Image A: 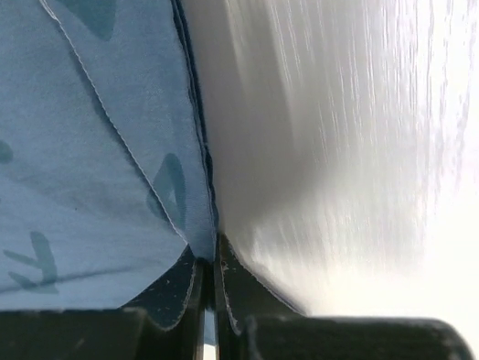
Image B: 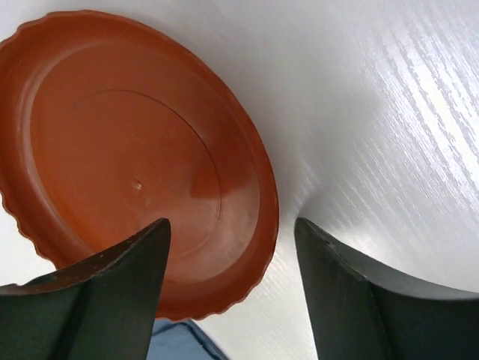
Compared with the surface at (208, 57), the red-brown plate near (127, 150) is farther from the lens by 2.8 cm.
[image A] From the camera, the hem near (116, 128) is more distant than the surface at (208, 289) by 2.5 cm.
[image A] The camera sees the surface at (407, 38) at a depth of 8.8 cm.
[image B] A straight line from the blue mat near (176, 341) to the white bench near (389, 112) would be 21.3 cm long.
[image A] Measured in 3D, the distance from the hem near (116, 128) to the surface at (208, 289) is 6.5 cm.
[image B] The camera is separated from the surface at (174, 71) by 13.5 cm.
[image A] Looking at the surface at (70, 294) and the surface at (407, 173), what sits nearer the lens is the surface at (407, 173).
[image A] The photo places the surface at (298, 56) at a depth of 9.7 cm.
